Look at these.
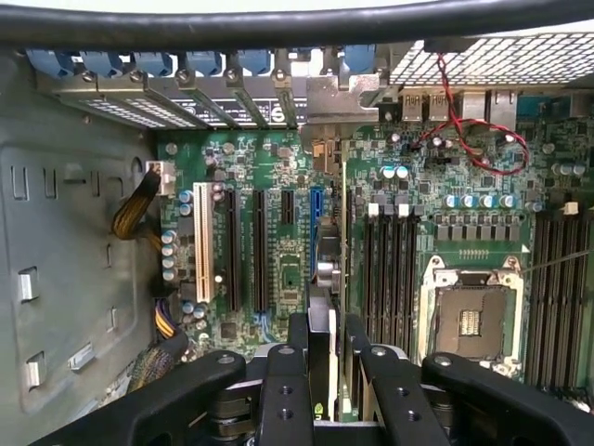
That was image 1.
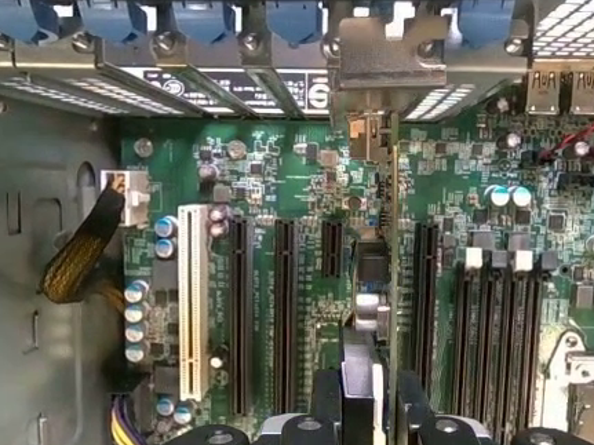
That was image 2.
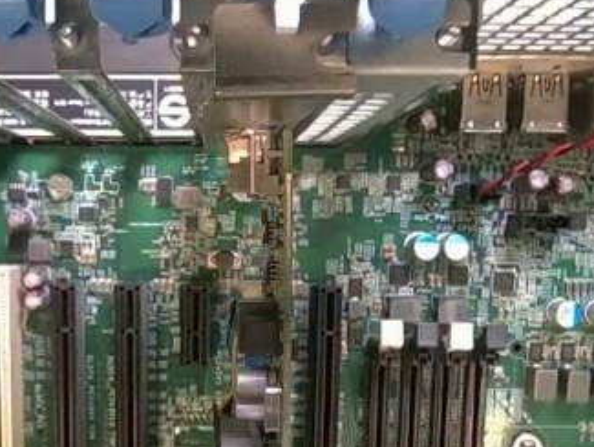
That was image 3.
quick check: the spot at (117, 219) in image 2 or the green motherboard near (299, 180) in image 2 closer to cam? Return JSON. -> {"estimate": "spot at (117, 219) in image 2"}
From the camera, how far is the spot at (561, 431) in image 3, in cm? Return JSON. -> {"estimate_cm": 24}
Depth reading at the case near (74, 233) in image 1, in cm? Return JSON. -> {"estimate_cm": 18}
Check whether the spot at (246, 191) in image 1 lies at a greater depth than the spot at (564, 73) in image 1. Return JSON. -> {"estimate": true}
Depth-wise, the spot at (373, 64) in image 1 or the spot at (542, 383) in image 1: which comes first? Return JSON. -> {"estimate": "spot at (373, 64) in image 1"}
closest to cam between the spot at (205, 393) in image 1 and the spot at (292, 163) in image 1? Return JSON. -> {"estimate": "spot at (205, 393) in image 1"}
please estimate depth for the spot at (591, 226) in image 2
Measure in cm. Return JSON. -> {"estimate_cm": 23}
